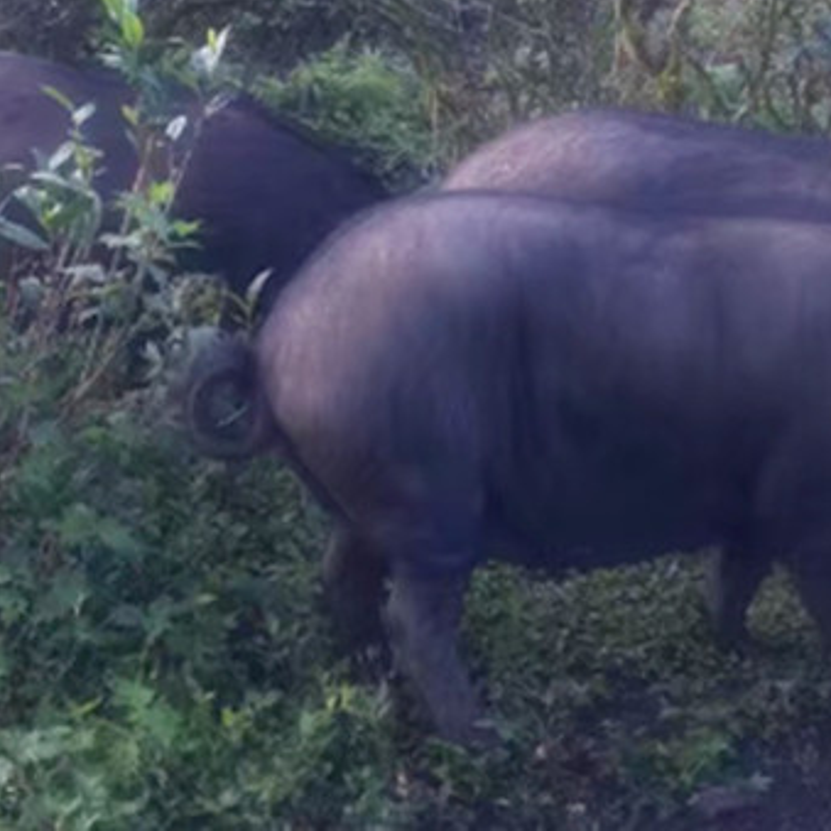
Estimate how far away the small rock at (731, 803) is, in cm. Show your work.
Edges: (690, 808), (764, 791)
Physical size ≈ 14.1 cm
Size in the image = √((764 - 690)² + (808 - 791)²) = 76 px
Focal length ≈ 2560 px
Distance = focal length · physical size / size in the image = 2560 · 14.1 / 76 = 474.9 cm
